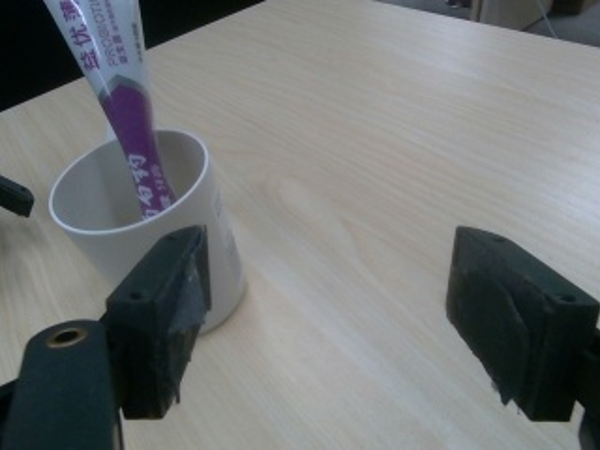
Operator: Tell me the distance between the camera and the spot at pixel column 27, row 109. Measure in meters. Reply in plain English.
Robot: Along the camera's viewing axis, the spot at pixel column 27, row 109 is 0.478 m out.
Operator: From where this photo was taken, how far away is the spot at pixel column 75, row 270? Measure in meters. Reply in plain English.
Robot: The distance between the lens and the spot at pixel column 75, row 270 is 0.286 m.
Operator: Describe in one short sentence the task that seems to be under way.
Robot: The gripper seems to be handling a tube and a cup on a table, either putting the tube in or taking it out.
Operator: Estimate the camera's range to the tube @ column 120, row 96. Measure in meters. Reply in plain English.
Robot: In camera coordinates, the tube @ column 120, row 96 has a depth of 0.178 m.
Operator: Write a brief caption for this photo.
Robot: Purple and white tube standing in a cup
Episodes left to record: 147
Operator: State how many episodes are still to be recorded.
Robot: 147 episodes
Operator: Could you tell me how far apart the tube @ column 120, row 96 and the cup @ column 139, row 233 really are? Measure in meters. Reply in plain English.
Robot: The vector from the tube @ column 120, row 96 to the cup @ column 139, row 233 has a length of 0.062 m.
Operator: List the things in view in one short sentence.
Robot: A white cup, a purple and white tube, a light wooden table and dark gripper fingers are in view.
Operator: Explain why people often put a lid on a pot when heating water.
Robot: A lid traps heat and steam, so the water boils faster and uses less energy.
